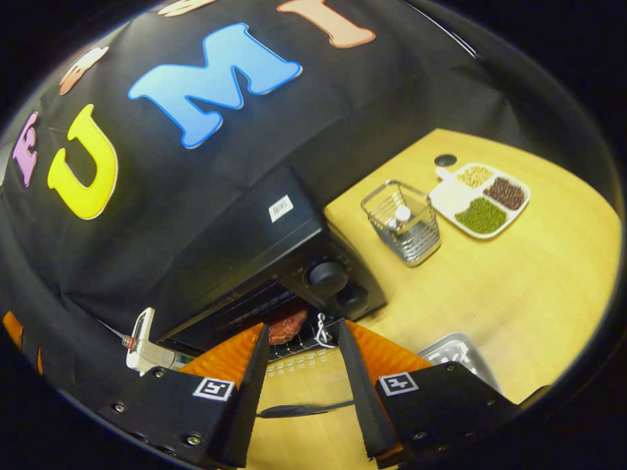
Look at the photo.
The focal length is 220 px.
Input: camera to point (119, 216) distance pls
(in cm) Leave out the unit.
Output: 38.1
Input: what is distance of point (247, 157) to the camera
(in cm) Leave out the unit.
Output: 42.7
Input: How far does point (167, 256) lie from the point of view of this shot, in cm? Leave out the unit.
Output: 48.1
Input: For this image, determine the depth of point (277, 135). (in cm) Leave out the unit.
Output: 41.9
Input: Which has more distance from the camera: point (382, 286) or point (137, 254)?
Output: point (137, 254)
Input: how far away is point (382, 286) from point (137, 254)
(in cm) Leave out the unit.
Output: 60.6
